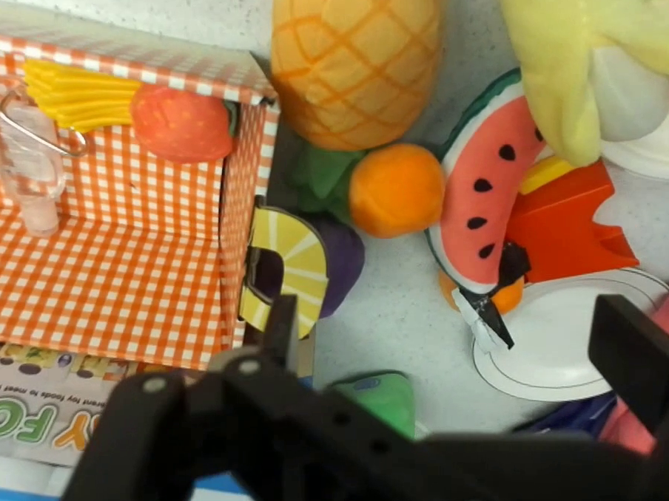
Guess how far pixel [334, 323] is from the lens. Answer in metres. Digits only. 0.440
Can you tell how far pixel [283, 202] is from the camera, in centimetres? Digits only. 36.0
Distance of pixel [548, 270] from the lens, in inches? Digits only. 14.3
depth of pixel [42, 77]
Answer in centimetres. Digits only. 28.2
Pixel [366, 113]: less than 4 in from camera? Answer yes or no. No
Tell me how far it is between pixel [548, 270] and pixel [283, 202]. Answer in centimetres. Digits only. 18.3
